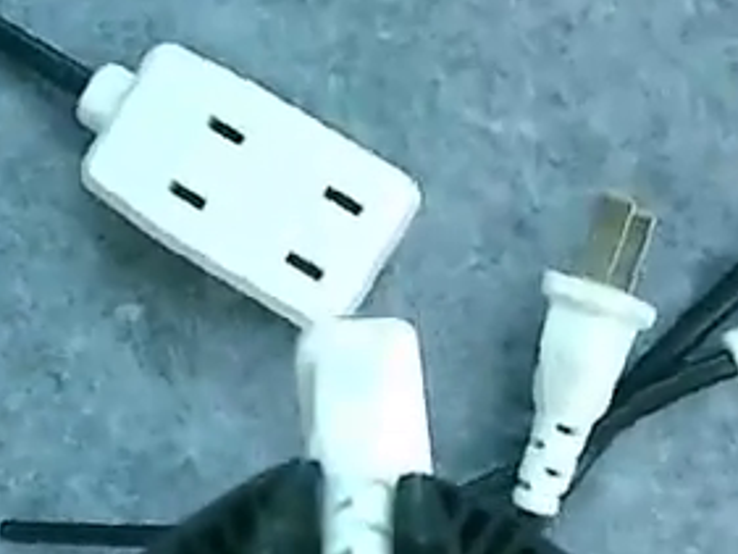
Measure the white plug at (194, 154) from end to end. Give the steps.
Physical size ≈ 5.7 cm
Endpoints: (85, 89), (382, 267)
Apparent size = √((382 − 85)² + (267 − 89)²) = 346 px
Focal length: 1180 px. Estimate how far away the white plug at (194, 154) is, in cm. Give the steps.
Distance from the camera = focal length × physical size / apparent size = 1180 × 5.7 / 346 = 19.4 cm
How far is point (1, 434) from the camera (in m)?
0.20
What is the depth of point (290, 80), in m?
0.20
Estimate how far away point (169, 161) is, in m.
0.19
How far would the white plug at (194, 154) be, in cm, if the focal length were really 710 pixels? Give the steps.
Distance from the camera = focal length × physical size / apparent size = 710 × 5.7 / 346 = 11.7 cm
